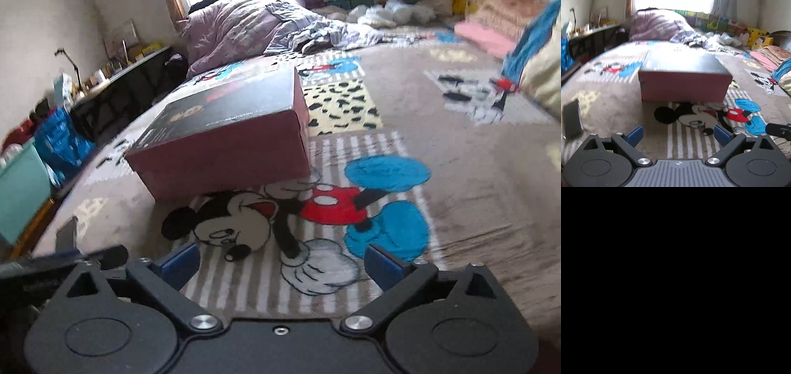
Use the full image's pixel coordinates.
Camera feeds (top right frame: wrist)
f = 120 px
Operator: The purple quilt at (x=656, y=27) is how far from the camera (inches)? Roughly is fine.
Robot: That's 44 in.
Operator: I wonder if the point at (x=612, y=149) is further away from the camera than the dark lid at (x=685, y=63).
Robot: Nope.
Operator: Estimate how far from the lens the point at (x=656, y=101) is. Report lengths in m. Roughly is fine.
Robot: Maybe 0.37 m.
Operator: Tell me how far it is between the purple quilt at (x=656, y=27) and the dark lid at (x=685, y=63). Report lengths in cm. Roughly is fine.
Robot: About 101 cm apart.
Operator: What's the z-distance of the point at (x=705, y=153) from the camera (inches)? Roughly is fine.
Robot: I'd estimate 9 in.
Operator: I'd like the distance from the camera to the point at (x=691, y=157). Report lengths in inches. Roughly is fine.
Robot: I'd estimate 9 in.
